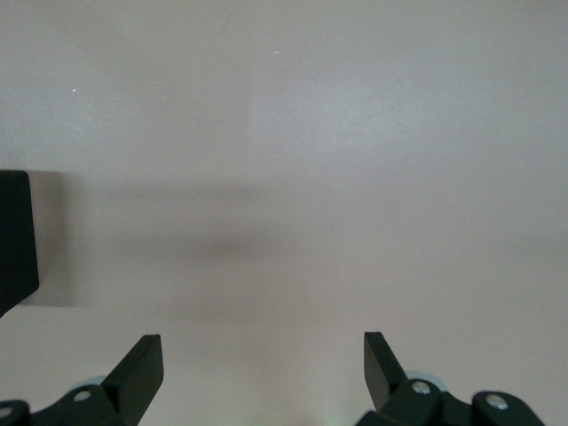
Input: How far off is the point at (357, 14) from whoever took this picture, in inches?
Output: 21.2in.
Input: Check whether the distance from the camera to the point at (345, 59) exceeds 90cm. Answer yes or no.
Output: No.
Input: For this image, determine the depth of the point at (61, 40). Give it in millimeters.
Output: 552mm.
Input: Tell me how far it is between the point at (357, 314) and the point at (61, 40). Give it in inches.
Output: 27.0in.
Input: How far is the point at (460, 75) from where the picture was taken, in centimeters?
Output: 55.3cm.
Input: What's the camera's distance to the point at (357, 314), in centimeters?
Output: 63.4cm.
